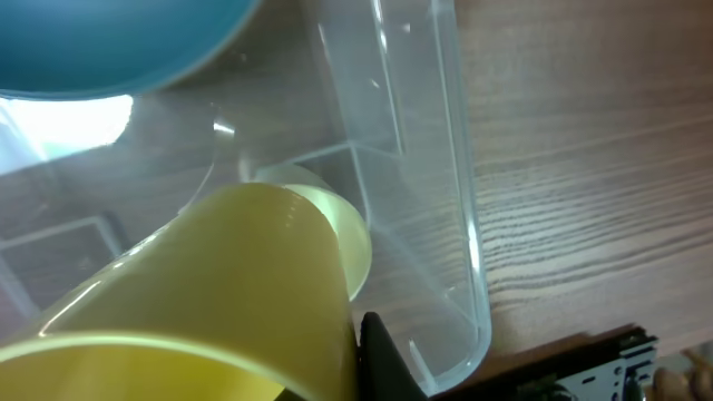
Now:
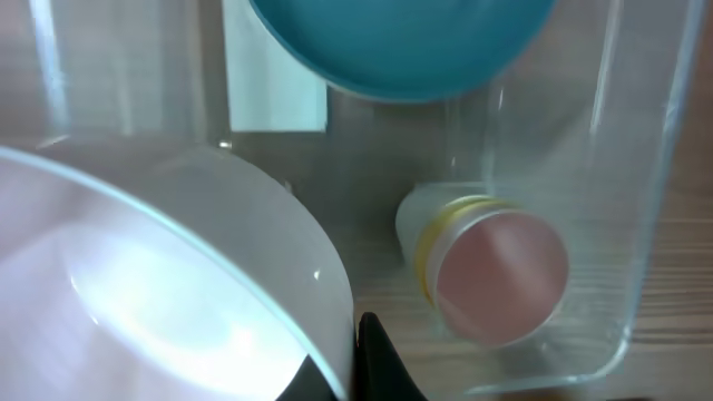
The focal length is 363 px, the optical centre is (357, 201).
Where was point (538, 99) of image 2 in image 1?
[365, 35]
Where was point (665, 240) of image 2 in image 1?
[568, 168]
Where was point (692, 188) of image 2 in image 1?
[588, 102]
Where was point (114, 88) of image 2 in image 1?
out of view
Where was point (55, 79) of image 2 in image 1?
out of view
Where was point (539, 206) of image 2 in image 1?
[404, 166]
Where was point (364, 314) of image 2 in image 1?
on the gripper
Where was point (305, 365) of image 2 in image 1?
on the gripper
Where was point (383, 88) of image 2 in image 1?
[85, 83]
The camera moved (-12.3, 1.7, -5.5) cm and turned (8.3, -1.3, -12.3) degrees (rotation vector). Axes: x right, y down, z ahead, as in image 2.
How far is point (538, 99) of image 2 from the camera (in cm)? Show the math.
Match in image 1: (365, 35)
Lens distortion: small
With the camera's turn undone = (365, 35) rotated by (-8.3, 1.3, 12.3) degrees = (401, 100)
Shift in x = 401 - 538 = -137 px
Pixels from centre = 401 - 357 = 44 px
Depth = (focal length * move right - pixels from centre * move ahead) / shift = (363 * (-12.3) - 44 * (-5.5)) / (-137) = (-4464.9 - (-242)) / (-137) = -4222.9 / (-137) = 30.8 cm
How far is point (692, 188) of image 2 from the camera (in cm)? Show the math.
Match in image 1: (588, 102)
Lens distortion: small
With the camera's turn undone = (588, 102) rotated by (-8.3, 1.3, 12.3) degrees = (605, 207)
Shift in x = 605 - 692 = -87 px
Pixels from centre = 605 - 357 = 248 px
Depth = (focal length * move right - pixels from centre * move ahead) / shift = (363 * (-12.3) - 248 * (-5.5)) / (-87) = (-4464.9 - (-1364)) / (-87) = -3100.9 / (-87) = 35.6 cm
